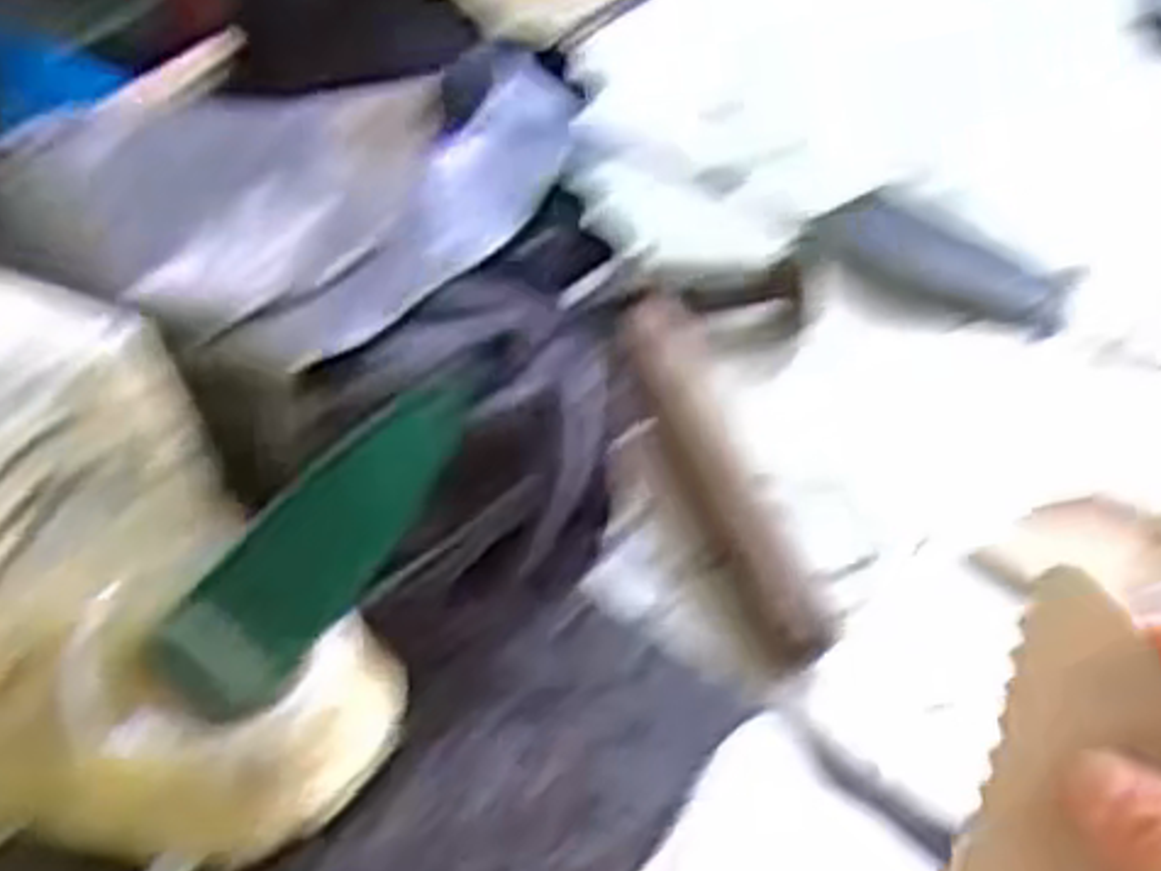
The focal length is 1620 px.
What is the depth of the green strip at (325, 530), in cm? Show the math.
Endpoints: (466, 391), (182, 702)
Actual size ≈ 11.7 cm
Size in pixels = √((466 - 182)² + (702 - 391)²) = 421 px
Distance = focal length · actual size / size in pixels = 1620 · 11.7 / 421 = 45.0 cm
